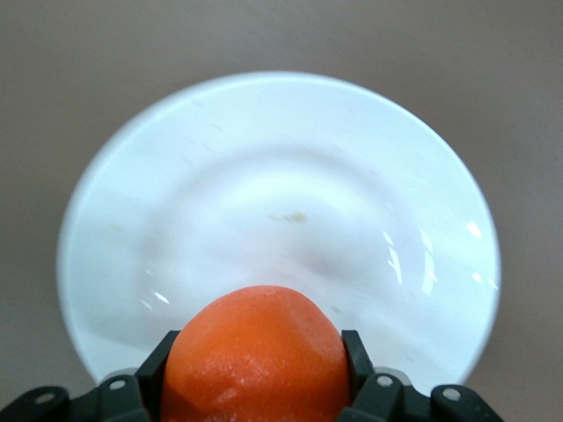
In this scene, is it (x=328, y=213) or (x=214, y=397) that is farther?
(x=328, y=213)

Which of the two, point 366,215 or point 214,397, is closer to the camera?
point 214,397

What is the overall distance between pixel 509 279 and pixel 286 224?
14.9 cm

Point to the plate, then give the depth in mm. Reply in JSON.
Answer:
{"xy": [281, 176], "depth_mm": 186}

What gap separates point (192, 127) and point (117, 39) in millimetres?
62

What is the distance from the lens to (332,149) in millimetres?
180

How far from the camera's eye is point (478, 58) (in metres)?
0.180

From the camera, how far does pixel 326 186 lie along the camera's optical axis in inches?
7.39

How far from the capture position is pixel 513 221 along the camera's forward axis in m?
0.205

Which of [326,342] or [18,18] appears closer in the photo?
[326,342]

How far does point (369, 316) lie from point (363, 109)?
0.119 meters

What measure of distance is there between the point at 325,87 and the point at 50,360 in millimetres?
242

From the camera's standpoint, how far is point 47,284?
209 millimetres

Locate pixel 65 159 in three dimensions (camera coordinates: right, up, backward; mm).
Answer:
(-122, 31, -189)

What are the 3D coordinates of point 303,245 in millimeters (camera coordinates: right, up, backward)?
(11, -18, -196)

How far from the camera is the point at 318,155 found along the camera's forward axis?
0.597 ft

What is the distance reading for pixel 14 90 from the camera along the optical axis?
0.179 metres

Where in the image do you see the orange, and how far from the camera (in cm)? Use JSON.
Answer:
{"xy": [255, 351], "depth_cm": 11.2}

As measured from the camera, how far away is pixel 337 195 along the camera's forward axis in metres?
0.189
